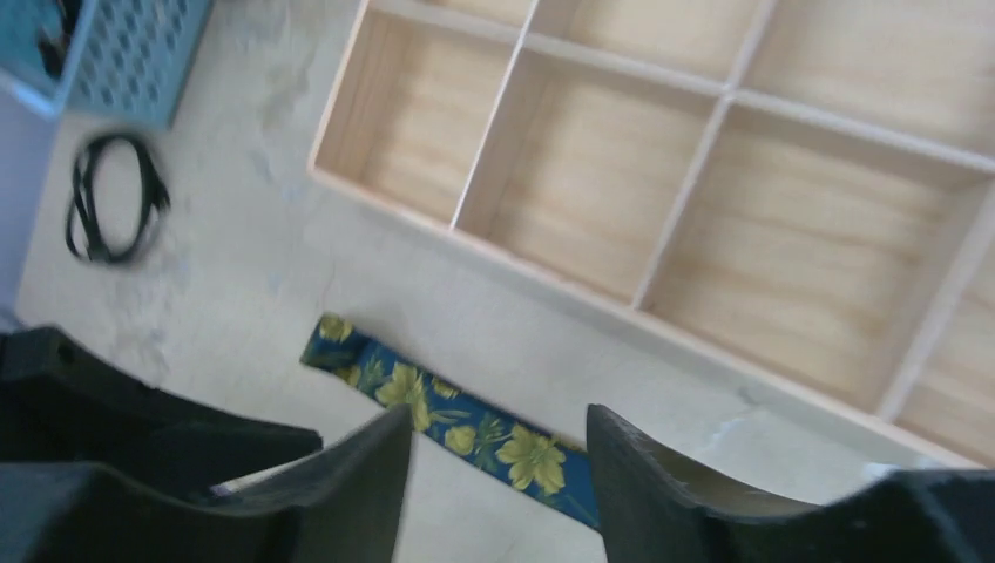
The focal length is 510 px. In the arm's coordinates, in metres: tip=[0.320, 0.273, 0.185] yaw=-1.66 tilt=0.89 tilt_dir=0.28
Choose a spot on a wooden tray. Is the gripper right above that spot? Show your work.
Wooden tray: pixel (613, 102)
Where the gripper would land: (615, 368)
Offset right in the image: about 0.005 m
Offset up in the image: about 0.155 m
Image right, in the arm's axes = (cos(yaw), sin(yaw)) = (cos(-1.66), sin(-1.66)) = (-0.089, -0.996)
Image up, in the arm's axes = (-sin(yaw), cos(yaw)) = (0.996, -0.089)
Move = offset right * image right + offset up * image up = 0.005 * (-0.089, -0.996) + 0.155 * (0.996, -0.089) = (0.154, -0.019) m
Target = tip + move = (0.320, 0.273) + (0.154, -0.019) = (0.474, 0.254) m
Distance to move = sqrt(0.154^2 + (-0.019)^2) = 0.155 m
Lined up (within 0.02 m)? 0.155 >= 0.02, so no
